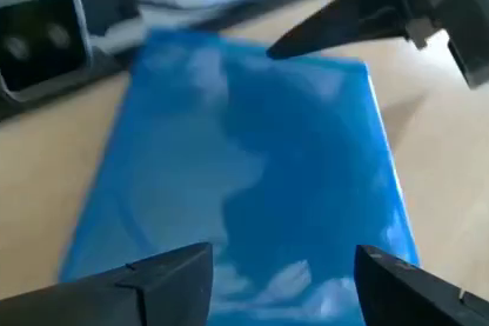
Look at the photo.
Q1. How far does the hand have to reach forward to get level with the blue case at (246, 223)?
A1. The blue case at (246, 223): 5.2 cm.

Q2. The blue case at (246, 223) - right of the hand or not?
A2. no

